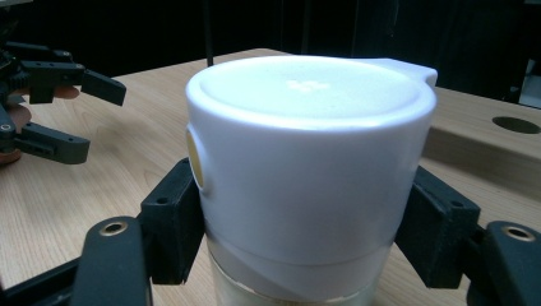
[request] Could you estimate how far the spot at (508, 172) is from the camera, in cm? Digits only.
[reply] 24.3
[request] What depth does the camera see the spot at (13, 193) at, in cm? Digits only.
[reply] 21.1
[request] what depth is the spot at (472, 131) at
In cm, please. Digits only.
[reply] 30.2
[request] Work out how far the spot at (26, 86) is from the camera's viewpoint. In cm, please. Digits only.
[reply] 22.8
